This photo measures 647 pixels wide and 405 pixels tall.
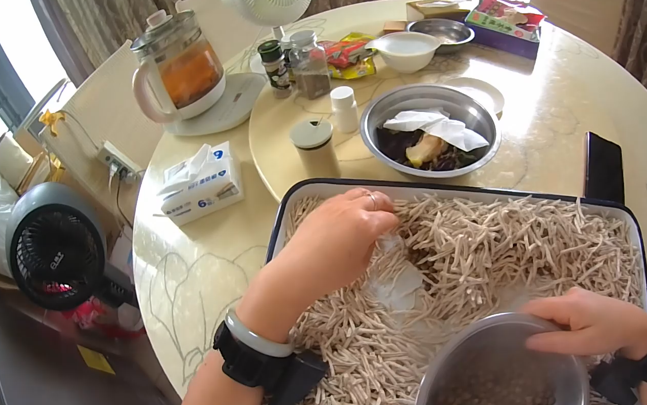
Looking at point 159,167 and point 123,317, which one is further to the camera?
point 123,317

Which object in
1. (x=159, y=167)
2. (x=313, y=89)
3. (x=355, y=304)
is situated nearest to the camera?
(x=355, y=304)

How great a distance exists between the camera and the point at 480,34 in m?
0.534

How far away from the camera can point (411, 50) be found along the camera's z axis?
487 mm

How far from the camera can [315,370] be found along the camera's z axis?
249mm

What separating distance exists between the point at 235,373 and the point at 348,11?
969mm

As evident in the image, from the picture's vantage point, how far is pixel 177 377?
33.7 centimetres

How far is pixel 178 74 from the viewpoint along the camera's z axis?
0.546m

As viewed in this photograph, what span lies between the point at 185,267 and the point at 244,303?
22.7cm

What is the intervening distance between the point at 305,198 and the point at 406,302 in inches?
6.65

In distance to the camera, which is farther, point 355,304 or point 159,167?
point 159,167

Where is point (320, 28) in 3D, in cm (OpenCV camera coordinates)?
(-2.1, -49.7, 80.2)

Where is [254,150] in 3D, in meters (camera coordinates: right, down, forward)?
(-0.111, -0.082, 0.488)

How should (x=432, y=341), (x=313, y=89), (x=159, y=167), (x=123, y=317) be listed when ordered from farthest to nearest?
(x=123, y=317) > (x=159, y=167) > (x=313, y=89) > (x=432, y=341)

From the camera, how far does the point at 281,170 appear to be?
45.1cm

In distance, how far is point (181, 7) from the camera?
0.931 meters

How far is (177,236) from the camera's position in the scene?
18.58 inches

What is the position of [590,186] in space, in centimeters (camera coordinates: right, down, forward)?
(36.3, -2.6, 31.4)

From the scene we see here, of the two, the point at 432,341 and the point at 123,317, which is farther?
the point at 123,317

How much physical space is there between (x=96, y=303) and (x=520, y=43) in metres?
1.489

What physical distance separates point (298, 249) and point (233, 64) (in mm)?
679

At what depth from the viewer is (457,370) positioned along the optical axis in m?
0.245

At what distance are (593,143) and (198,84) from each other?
2.358 feet
